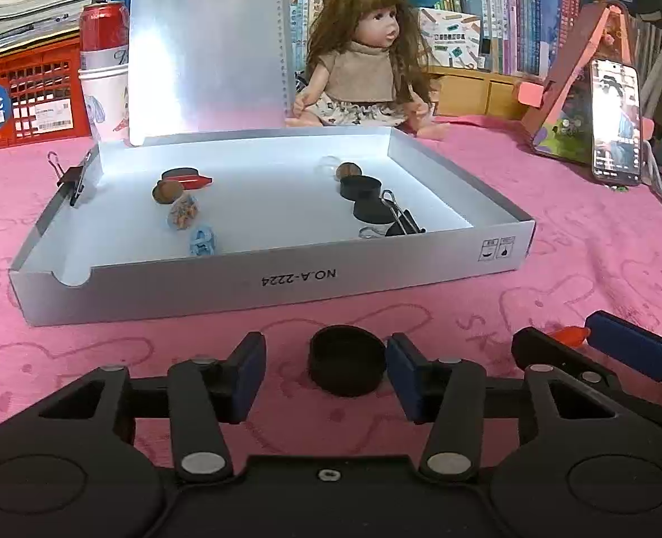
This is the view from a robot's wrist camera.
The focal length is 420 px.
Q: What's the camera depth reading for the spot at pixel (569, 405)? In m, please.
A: 0.079
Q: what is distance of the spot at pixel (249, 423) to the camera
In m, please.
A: 0.155
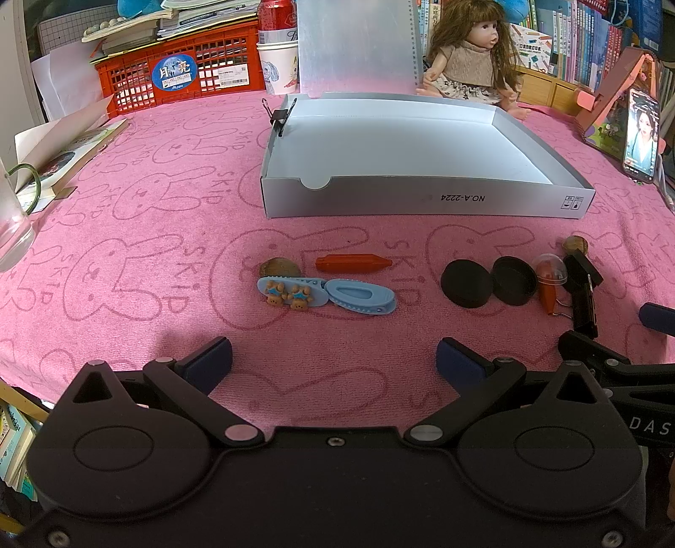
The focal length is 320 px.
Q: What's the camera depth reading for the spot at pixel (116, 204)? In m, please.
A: 0.253
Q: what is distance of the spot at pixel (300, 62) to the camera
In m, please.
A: 0.443
